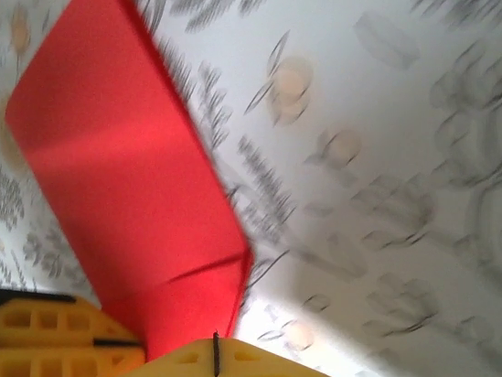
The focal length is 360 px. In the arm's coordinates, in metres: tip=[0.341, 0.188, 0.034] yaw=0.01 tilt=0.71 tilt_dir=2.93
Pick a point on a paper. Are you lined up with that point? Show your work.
Paper: at (128, 175)
Where the gripper would land, going straight down: (263, 317)
Gap right in the picture ≈ -0.059 m
Gap up in the picture ≈ 0.039 m
Picture right, in the arm's axes = (cos(yaw), sin(yaw)) = (cos(0.01), sin(0.01)) = (1.000, 0.010)
Picture up, in the arm's axes = (-sin(yaw), cos(yaw)) = (-0.010, 1.000)
Move = gap right × picture right + gap up × picture up = -0.059 × (1.000, 0.010) + 0.039 × (-0.010, 1.000) = (-0.059, 0.038) m
New position = tip + move = (0.341, 0.188) + (-0.059, 0.038) = (0.282, 0.226) m
Length of the move = √((-0.059)² + 0.038²) = 0.070 m
Lined up (within 0.02 m)? 0.070 ≥ 0.02, so no
